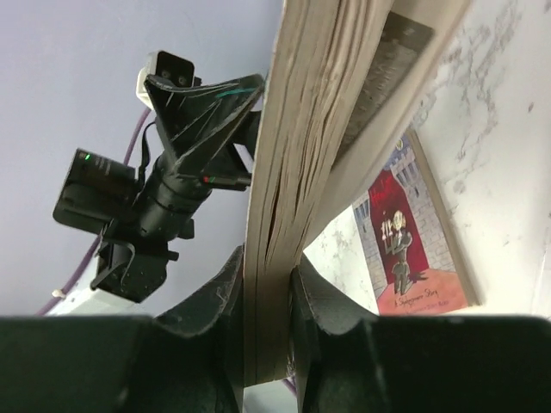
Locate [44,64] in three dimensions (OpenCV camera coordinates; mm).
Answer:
(-438, -272, 635)

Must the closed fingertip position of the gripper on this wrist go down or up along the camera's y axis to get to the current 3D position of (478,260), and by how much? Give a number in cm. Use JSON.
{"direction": "down", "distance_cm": 2.7}

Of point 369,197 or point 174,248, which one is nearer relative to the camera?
point 369,197

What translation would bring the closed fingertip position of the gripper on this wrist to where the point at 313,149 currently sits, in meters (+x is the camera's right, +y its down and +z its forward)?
(0.014, -0.038, -0.051)

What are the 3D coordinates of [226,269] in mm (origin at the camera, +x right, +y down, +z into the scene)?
(-16, 21, 114)

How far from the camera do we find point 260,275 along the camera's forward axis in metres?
0.108

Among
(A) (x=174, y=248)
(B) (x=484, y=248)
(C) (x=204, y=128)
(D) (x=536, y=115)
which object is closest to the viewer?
(C) (x=204, y=128)

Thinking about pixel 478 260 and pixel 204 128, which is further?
pixel 478 260

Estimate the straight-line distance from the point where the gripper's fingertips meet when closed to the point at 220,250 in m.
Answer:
0.701

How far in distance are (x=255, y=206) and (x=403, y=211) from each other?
31.3 centimetres

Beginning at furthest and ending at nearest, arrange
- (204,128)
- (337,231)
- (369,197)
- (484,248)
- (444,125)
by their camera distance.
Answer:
(337,231)
(369,197)
(444,125)
(484,248)
(204,128)

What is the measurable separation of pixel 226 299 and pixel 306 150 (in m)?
0.047

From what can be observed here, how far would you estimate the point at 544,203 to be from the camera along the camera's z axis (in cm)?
25.5

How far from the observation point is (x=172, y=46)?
2.376 ft

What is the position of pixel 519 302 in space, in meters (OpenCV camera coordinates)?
(0.197, 0.076, 0.267)

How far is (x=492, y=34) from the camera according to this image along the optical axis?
0.303 metres

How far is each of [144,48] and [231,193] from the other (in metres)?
0.365

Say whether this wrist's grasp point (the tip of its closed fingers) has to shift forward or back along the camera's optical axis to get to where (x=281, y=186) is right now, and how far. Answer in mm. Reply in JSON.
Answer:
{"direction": "back", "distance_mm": 50}

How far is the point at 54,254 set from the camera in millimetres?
684

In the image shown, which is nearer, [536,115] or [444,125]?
[536,115]

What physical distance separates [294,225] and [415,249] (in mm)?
290

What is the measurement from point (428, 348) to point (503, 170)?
1.029 feet

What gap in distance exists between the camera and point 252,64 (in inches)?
31.42

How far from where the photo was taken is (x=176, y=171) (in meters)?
0.240

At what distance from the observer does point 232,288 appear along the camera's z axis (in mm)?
96

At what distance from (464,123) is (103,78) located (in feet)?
2.181

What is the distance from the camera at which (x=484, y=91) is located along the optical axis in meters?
0.306
